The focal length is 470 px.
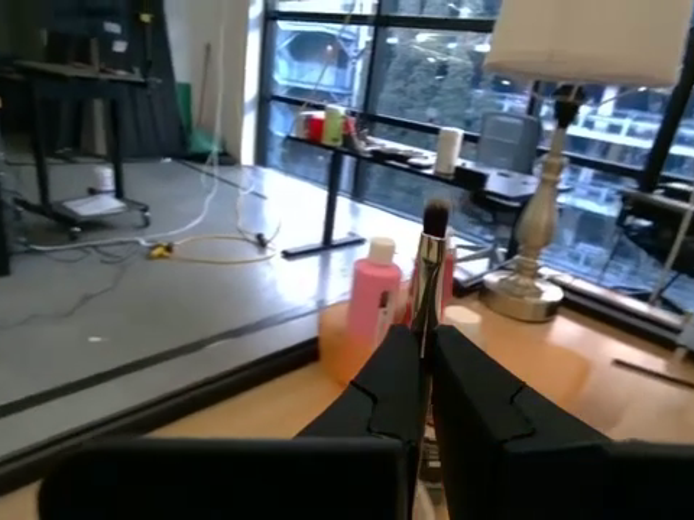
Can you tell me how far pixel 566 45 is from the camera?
53.9cm

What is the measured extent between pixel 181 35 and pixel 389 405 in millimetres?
5473

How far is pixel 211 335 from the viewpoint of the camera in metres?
2.106

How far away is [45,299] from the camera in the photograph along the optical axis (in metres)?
2.214

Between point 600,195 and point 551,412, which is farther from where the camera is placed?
point 600,195

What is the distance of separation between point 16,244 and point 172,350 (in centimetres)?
136.2

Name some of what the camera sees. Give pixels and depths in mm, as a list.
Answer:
- thin dark brush (433, 221): 96 mm

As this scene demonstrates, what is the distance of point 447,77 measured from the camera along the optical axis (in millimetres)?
3785

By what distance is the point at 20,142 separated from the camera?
344.6 centimetres

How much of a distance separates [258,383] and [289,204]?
12.381ft

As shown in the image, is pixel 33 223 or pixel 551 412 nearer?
pixel 551 412

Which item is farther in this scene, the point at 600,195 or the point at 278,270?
the point at 600,195

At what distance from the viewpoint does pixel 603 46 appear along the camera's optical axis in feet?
1.747

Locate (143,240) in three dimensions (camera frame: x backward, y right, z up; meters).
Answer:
(-3.023, -1.272, 0.121)

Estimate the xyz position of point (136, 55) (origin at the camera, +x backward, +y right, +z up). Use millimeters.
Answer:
(-2950, -1285, 1254)

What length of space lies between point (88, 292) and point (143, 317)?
36.6 cm

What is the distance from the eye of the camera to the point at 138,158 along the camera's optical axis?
15.712 feet

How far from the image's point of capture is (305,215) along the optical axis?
13.069 ft
